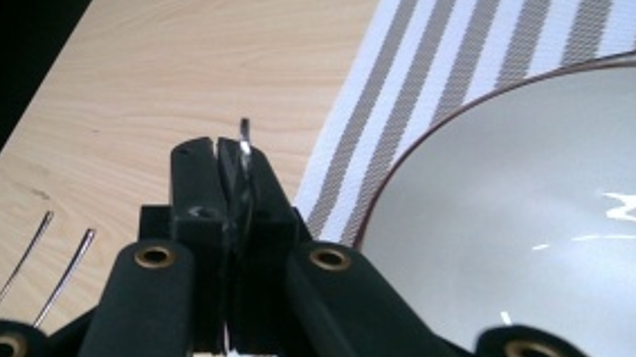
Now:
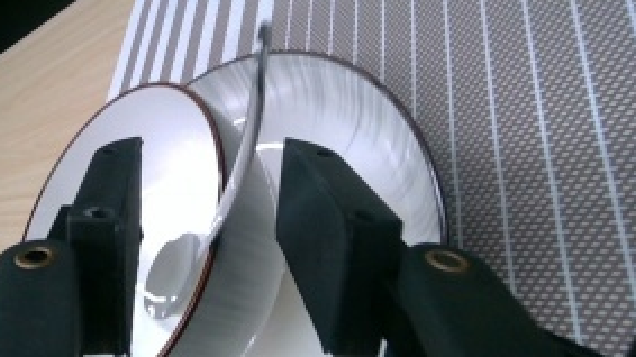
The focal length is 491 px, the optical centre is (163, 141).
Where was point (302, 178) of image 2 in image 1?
on the gripper
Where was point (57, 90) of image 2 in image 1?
[275, 6]
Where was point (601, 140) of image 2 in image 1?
out of view
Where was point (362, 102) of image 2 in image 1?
out of view
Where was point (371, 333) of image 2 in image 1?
on the gripper
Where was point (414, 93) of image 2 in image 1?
out of view
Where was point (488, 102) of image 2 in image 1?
out of view
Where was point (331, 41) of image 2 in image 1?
out of view
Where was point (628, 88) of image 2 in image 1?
out of view
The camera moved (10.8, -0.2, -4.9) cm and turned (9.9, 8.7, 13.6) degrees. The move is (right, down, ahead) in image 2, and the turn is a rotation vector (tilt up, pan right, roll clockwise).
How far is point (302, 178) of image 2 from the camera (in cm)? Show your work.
Match in image 1: it moves with the camera, so can't triangulate
Depth by eye: about 9.1 cm
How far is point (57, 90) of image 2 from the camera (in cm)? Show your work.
Match in image 1: (275, 6)
Lens distortion: small
With the camera's turn undone = (275, 6) rotated by (-9.9, -8.7, -13.6) degrees = (174, 82)
Parallax in x = 174 - 57 = 117 px
Pixels from centre = 174 - 163 = 11 px
Depth = (focal length * move right - pixels from centre * move ahead) / parallax = (491 * 10.8 - 11 * (-4.9)) / 117 = (5302.8 - (-53.9)) / 117 = 5356.7 / 117 = 45.8 cm
